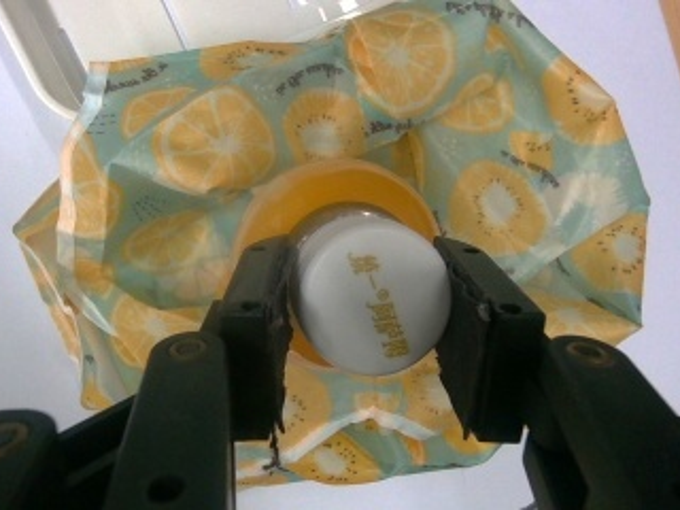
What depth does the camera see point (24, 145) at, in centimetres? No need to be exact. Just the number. 23
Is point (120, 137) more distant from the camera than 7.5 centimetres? yep
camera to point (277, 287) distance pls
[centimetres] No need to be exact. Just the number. 9
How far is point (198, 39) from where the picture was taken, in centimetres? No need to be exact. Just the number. 24
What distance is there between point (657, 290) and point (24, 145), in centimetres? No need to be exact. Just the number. 40
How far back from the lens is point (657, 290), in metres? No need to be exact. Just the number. 0.32
